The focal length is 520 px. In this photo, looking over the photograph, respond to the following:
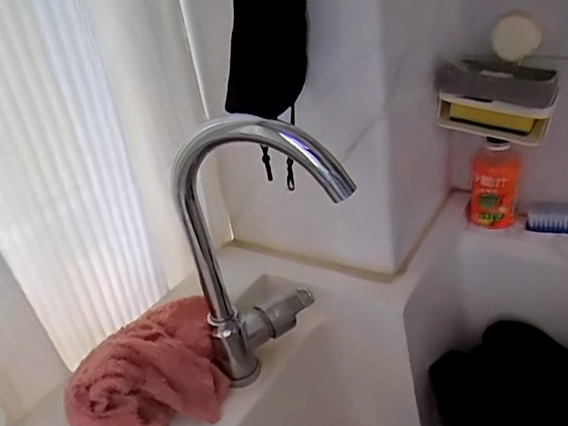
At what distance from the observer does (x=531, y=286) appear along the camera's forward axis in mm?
693

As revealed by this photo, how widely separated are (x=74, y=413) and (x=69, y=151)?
0.25m

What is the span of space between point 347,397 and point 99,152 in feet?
1.41

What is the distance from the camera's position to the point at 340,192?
41.3 centimetres

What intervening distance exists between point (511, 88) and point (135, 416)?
0.52 m

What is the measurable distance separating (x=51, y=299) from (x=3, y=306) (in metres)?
0.10

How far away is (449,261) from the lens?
74.8cm

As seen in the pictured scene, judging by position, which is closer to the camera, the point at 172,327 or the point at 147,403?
the point at 147,403

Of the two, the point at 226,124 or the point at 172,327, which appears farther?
the point at 172,327

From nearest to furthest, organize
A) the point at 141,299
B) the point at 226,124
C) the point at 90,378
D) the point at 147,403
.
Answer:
1. the point at 226,124
2. the point at 90,378
3. the point at 147,403
4. the point at 141,299

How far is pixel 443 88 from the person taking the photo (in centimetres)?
61.4

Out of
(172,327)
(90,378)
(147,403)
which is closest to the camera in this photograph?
(90,378)

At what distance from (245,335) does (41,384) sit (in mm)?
220

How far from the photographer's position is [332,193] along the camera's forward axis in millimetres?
416

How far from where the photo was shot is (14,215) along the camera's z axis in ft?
1.81

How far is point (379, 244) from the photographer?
69.1cm

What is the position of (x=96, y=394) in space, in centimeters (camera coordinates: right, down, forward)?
(-17.2, 16.8, 48.9)

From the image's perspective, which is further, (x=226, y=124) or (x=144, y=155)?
(x=144, y=155)

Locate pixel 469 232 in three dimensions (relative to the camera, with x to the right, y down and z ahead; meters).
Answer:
(0.267, 0.029, 0.724)

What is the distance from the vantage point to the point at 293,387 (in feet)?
2.12

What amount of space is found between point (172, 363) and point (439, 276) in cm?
41.8

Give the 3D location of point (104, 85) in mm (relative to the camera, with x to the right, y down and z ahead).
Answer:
(-183, -131, 542)

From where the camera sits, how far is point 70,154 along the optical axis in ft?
1.77
